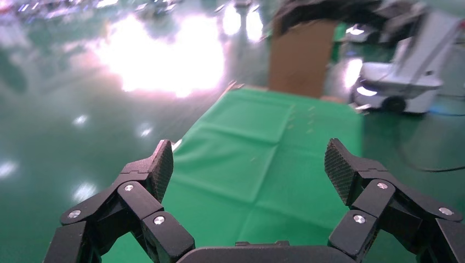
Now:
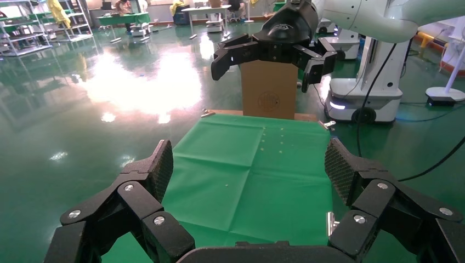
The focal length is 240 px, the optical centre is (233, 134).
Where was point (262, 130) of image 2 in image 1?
[291, 108]
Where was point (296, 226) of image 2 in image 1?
[323, 206]
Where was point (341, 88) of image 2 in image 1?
[373, 73]
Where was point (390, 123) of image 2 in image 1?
[421, 115]
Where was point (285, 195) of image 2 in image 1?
[313, 175]
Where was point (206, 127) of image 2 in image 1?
[232, 100]
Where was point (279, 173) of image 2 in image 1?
[307, 152]
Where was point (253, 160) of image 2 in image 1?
[281, 137]
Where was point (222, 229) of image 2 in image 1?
[248, 201]
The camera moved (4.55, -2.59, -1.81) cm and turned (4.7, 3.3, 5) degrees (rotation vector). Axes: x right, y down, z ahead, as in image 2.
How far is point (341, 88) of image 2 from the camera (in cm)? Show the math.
In image 1: (373, 73)
Lens distortion: small
Corrected for the turn = (373, 73) rotated by (-4.7, -3.3, -5) degrees = (348, 84)
Parallax in x = 348 - 341 = 7 px, too small to triangulate
Depth ≈ 189.0 cm
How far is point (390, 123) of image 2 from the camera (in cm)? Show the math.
In image 1: (421, 115)
Lens distortion: small
Corrected for the turn = (421, 115) rotated by (-4.7, -3.3, -5) degrees = (397, 120)
Parallax in x = 397 - 390 = 7 px, too small to triangulate
Depth ≈ 180.0 cm
